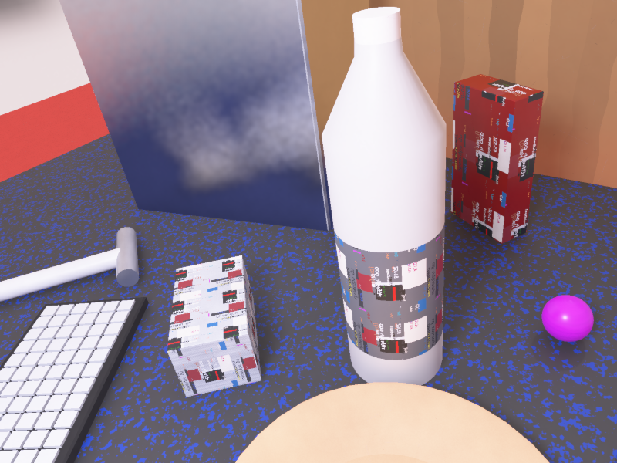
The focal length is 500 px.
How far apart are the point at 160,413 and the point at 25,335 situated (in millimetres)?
213

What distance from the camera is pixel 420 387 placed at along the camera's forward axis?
41.6cm

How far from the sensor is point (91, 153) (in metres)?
1.05

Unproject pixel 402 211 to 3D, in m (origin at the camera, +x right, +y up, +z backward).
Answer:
(0.065, 0.014, -0.343)

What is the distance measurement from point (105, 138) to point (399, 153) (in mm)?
959

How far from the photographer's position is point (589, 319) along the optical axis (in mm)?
443

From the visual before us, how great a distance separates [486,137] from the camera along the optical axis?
56.0cm

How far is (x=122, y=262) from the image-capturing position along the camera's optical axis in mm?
634

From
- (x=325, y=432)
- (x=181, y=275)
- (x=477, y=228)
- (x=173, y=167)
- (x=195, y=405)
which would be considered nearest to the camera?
(x=325, y=432)

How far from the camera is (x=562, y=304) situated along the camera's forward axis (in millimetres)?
450

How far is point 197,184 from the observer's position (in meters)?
0.72

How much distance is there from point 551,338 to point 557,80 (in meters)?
0.46

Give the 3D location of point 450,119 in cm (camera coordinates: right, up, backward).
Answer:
(25.9, 20.4, -90.1)

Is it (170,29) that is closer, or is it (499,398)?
(499,398)

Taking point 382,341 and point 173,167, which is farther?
point 173,167

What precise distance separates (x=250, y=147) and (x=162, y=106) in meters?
0.14

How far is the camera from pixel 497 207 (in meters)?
0.58
